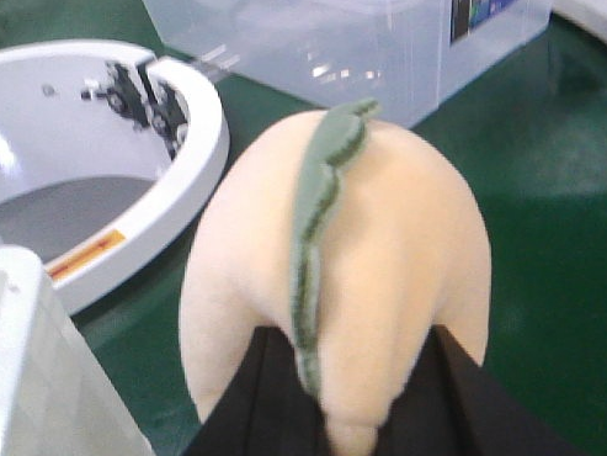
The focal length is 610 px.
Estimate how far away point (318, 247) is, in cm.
10.0
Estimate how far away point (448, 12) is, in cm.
64.6
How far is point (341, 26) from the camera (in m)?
0.677
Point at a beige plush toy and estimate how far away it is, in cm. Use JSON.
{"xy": [355, 277], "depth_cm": 10.1}
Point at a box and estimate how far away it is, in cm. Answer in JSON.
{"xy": [330, 19], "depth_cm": 68.5}
